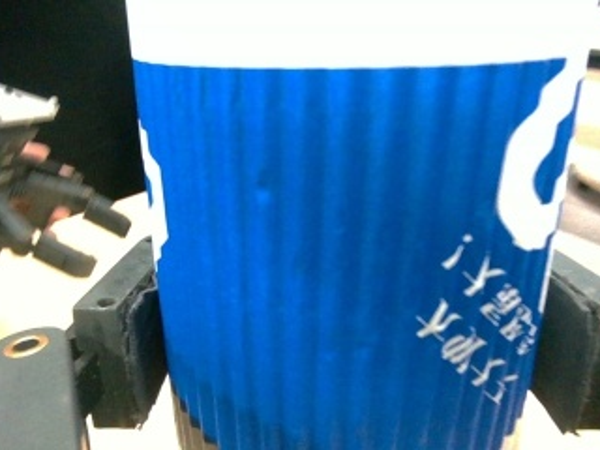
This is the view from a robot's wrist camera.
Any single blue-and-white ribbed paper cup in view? Yes
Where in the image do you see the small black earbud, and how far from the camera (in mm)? I'd need a view that shows the small black earbud, and this one doesn't.
